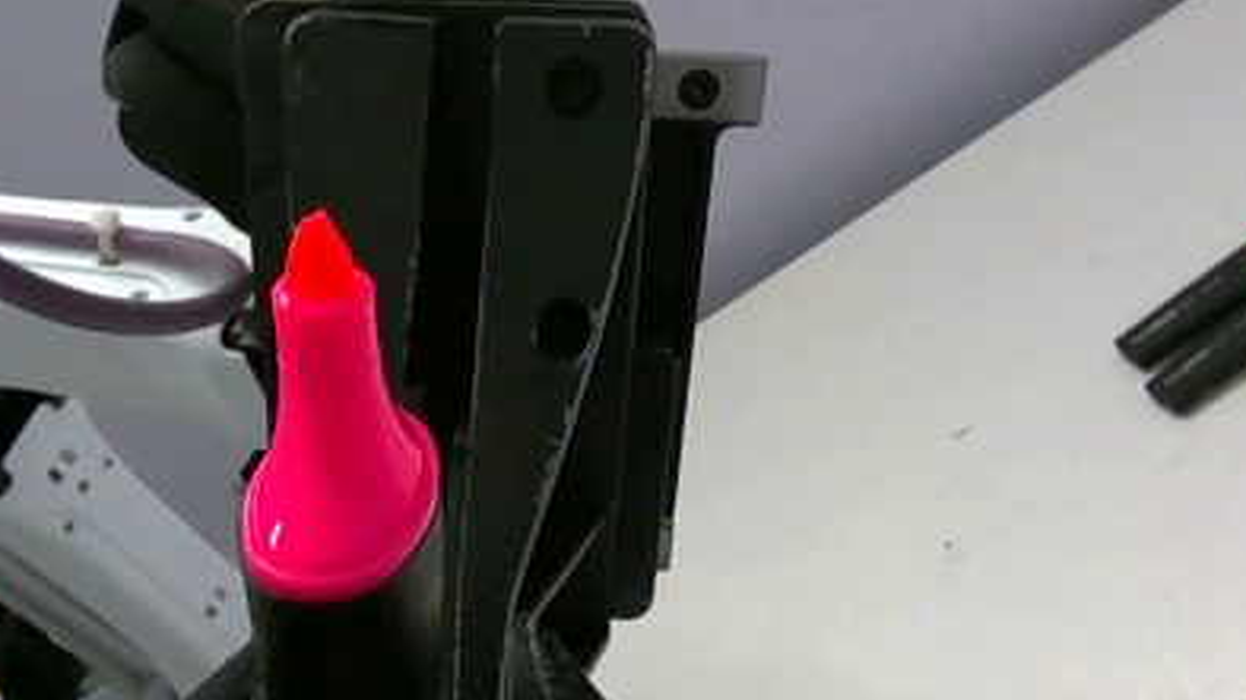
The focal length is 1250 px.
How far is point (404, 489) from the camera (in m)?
0.103
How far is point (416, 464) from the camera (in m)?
0.105
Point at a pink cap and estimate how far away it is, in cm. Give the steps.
Location: (347, 486)
Edge pixels: (327, 600), (371, 283)
Span in the image = √((371 − 327)² + (600 − 283)²) = 320 px
Physical span ≈ 2.6 cm
Distance = focal length × physical span / span in the image = 1250 × 2.6 / 320 = 10.2 cm
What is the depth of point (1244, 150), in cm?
63.9
